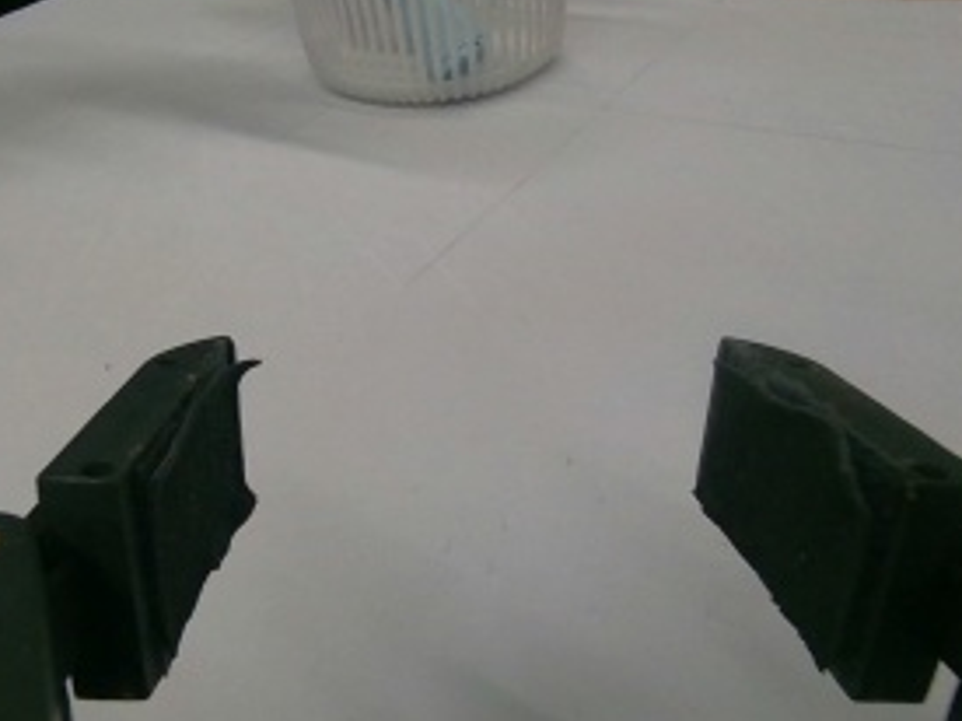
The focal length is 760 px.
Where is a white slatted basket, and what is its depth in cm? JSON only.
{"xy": [432, 26], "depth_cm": 30.3}
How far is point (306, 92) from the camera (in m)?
0.367
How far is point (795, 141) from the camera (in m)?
0.265
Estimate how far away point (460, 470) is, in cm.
17.7
